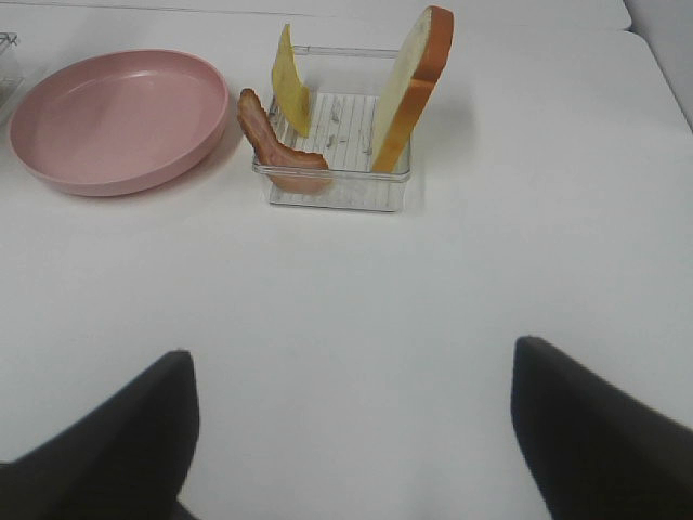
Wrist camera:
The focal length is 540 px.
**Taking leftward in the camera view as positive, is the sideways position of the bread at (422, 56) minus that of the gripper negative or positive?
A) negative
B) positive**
A) negative

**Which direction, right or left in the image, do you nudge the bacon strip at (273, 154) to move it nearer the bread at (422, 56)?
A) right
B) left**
A) right

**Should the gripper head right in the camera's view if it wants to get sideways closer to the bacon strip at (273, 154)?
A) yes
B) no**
B) no

